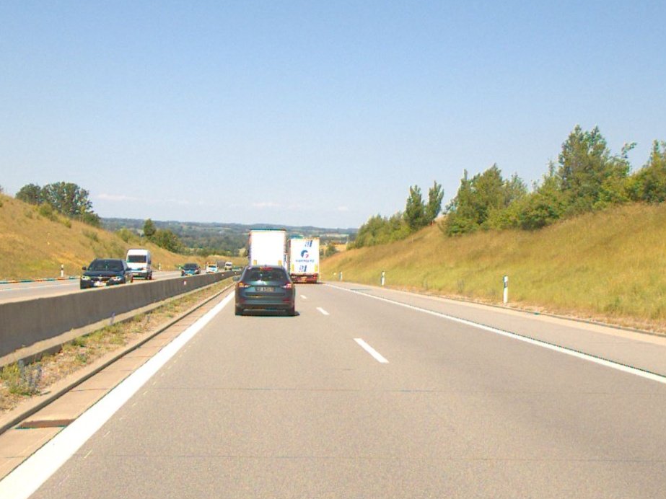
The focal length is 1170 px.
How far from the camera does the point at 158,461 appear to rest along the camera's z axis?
8.95 metres

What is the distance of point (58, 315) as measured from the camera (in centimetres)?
1921

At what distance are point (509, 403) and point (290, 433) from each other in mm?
3547

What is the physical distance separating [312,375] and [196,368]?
1936mm

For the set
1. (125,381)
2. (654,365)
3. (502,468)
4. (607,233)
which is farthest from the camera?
(607,233)

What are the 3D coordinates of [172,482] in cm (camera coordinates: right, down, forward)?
(-113, 156, 817)

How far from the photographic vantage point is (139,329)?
81.3 ft

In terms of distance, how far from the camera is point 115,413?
38.6ft

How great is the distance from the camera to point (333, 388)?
14.5 meters

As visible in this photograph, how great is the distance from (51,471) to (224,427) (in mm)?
2554

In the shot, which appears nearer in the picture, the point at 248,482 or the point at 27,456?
the point at 248,482

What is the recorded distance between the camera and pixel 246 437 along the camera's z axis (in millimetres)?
10238

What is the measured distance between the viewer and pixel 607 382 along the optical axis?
51.8ft

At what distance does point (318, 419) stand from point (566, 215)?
204 ft

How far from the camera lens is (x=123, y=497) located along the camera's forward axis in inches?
299

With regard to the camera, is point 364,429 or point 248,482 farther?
point 364,429

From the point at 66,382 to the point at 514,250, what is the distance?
57.9 meters

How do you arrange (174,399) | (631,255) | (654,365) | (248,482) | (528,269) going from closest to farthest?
1. (248,482)
2. (174,399)
3. (654,365)
4. (631,255)
5. (528,269)

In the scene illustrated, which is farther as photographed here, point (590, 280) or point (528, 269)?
point (528, 269)

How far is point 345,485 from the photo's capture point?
808 centimetres

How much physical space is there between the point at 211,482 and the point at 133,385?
647 centimetres

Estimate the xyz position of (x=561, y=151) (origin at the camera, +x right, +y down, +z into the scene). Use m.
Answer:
(15.13, -6.15, 77.62)

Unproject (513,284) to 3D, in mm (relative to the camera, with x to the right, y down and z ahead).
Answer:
(8625, 1605, 56011)
